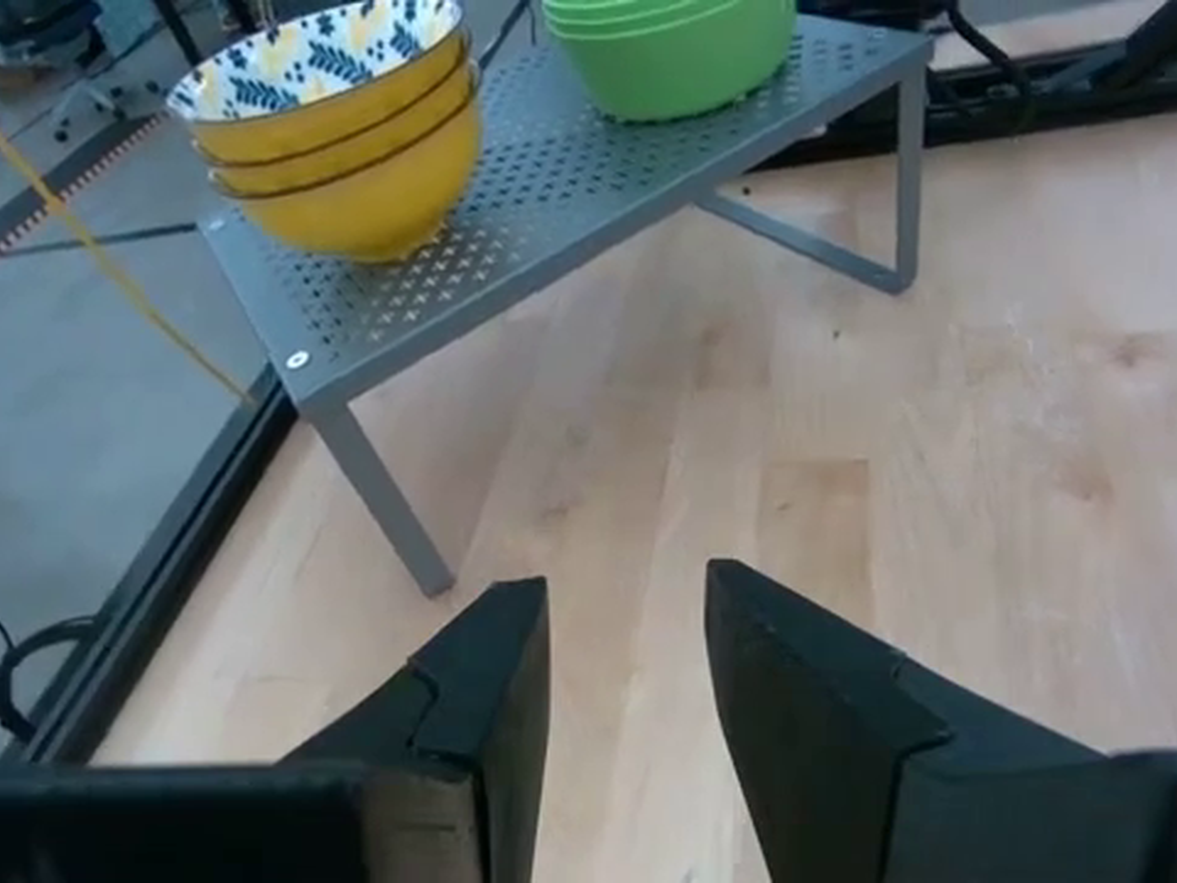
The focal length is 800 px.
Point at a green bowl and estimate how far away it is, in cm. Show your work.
Position in the image: (665, 72)
Edge pixels: (581, 74), (785, 50)
Apparent size = sqrt((785 - 581)**2 + (74 - 50)**2) = 205 px
Physical size ~ 8.8 cm
Distance = focal length * physical size / apparent size = 800 * 8.8 / 205 = 34.3 cm
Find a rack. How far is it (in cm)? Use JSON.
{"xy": [582, 180], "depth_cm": 34.3}
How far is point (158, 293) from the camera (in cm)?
257.0
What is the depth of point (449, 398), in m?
0.485
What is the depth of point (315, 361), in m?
0.305
